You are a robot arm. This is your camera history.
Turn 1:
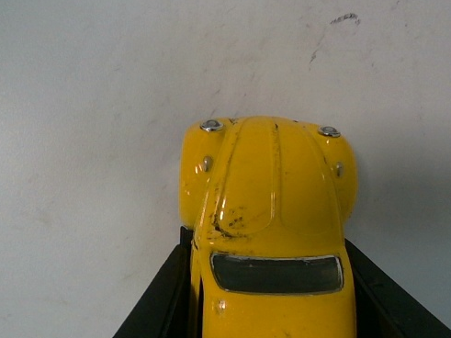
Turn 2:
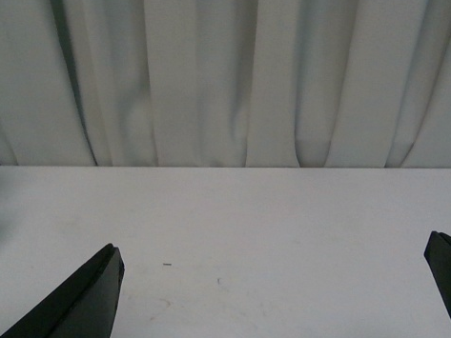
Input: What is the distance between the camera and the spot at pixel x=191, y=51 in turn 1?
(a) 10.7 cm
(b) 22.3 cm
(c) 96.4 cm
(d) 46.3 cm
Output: a
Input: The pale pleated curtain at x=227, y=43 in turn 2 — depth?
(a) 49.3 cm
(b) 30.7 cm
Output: a
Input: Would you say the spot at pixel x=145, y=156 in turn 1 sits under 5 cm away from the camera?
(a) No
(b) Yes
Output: a
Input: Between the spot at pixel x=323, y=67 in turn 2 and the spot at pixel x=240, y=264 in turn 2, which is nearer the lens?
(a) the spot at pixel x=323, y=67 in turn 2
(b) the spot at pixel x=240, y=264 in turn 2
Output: b
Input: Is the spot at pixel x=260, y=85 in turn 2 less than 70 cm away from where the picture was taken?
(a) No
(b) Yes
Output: b
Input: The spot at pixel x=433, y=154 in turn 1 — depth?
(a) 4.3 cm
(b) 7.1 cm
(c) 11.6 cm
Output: c
